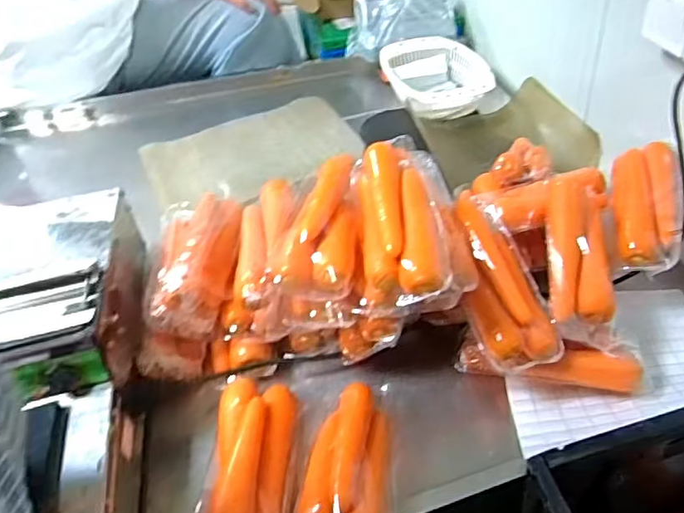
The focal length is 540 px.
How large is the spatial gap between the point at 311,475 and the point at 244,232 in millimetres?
310

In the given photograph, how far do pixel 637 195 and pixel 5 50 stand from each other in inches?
48.08

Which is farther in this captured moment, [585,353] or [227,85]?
[227,85]

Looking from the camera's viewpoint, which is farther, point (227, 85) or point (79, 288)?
point (227, 85)

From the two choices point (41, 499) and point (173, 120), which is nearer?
point (41, 499)

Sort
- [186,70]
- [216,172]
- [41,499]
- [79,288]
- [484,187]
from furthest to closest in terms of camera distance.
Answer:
[186,70], [216,172], [484,187], [79,288], [41,499]

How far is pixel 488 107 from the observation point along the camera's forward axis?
4.084 feet

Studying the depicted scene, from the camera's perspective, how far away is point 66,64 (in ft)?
3.943

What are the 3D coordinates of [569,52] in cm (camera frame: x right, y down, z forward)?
(42.2, -37.9, 92.6)

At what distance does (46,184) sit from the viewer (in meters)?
1.273

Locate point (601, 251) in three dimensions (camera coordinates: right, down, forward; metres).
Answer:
(0.335, -0.007, 0.666)

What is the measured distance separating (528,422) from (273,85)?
982 mm

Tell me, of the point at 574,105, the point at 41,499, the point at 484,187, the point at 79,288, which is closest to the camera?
the point at 41,499

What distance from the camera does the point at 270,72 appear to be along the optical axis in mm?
1308

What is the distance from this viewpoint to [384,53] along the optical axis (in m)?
1.185

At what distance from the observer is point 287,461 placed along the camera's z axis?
0.630 meters

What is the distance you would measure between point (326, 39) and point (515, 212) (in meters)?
0.828

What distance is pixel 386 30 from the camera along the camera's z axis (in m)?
1.226

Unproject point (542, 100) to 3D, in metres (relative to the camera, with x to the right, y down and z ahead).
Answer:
(0.394, -0.308, 0.996)

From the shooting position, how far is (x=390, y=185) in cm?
63.2

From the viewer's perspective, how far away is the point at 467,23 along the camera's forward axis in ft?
4.291

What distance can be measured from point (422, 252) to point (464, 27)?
3.207 ft

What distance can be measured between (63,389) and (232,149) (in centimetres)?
62.1
